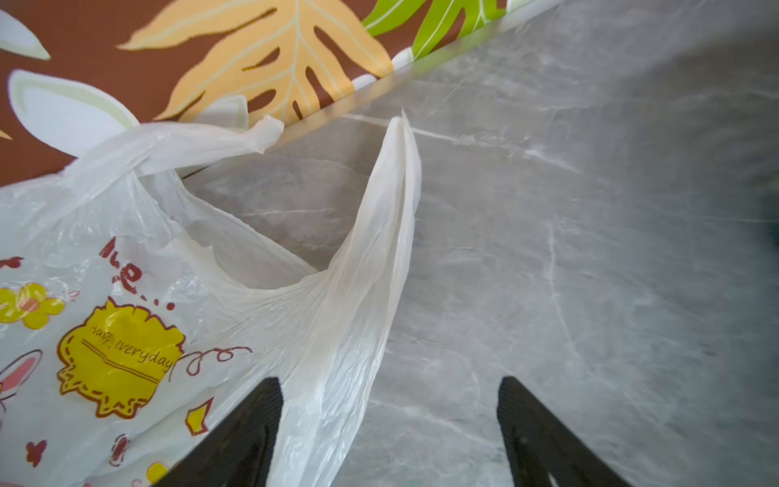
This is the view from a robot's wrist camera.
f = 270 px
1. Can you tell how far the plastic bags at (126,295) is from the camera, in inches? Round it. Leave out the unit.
9
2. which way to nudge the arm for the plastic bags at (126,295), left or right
left
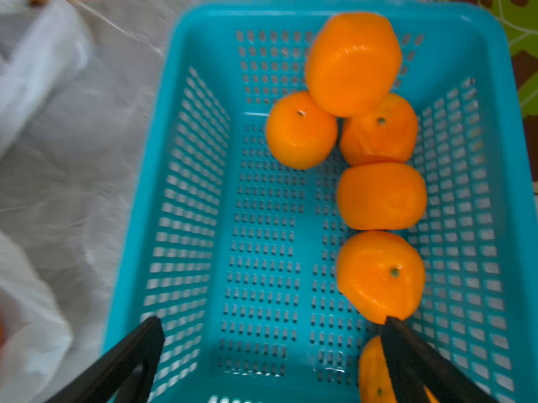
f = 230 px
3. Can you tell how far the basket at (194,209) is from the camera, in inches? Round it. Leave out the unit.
8
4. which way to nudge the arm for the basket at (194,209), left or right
left
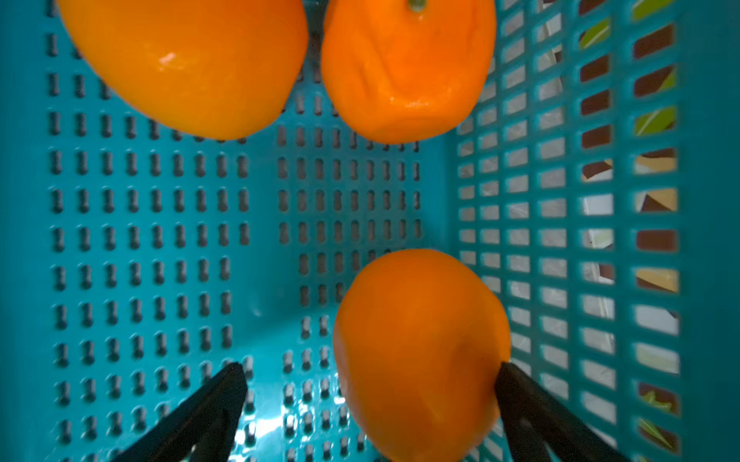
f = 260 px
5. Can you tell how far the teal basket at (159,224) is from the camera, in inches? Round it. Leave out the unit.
5
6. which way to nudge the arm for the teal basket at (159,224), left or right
left
